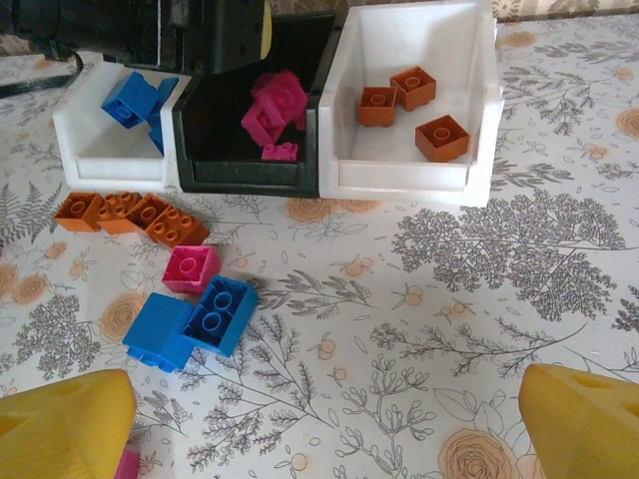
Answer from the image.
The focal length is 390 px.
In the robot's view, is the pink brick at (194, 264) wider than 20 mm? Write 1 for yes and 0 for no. 1
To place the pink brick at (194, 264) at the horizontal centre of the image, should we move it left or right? right
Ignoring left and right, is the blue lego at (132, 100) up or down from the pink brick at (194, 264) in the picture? up
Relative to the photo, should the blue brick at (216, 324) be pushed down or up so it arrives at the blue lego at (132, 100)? up
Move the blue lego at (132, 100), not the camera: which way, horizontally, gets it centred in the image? right
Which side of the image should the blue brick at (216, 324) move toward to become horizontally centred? right
